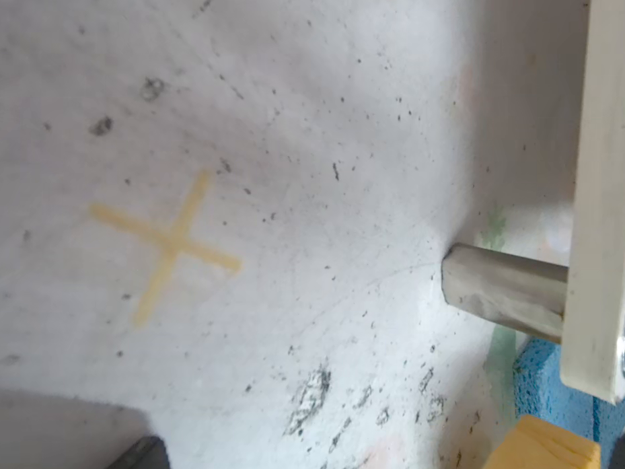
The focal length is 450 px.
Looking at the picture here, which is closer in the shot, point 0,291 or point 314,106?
point 0,291

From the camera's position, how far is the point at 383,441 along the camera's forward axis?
0.159 meters

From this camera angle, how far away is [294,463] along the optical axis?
13.4cm

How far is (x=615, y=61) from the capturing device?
103mm

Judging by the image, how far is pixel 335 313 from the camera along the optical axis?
135mm

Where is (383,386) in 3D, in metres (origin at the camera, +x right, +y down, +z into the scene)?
(0.025, 0.048, 0.154)

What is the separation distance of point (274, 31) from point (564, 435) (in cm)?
17.9

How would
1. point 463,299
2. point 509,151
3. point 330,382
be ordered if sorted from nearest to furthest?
point 330,382, point 463,299, point 509,151

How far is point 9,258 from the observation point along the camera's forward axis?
86mm

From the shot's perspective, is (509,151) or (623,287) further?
(509,151)

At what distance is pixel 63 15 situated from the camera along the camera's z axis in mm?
84

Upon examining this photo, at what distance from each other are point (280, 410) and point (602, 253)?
9.6cm

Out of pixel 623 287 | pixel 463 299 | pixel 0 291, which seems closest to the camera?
pixel 0 291

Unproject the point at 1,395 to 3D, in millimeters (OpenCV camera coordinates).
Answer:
(-50, 25, 89)

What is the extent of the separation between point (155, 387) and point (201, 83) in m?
0.061

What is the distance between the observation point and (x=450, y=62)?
153 mm

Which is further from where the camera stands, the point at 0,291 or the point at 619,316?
the point at 619,316

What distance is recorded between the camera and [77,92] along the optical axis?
0.087 meters

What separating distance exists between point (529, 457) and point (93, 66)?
18.0 centimetres

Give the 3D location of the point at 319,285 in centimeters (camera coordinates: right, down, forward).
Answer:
(0.3, 1.3, 12.9)

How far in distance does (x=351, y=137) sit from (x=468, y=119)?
0.062 meters

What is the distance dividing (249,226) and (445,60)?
3.55 inches

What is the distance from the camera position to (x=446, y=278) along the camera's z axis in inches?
6.55
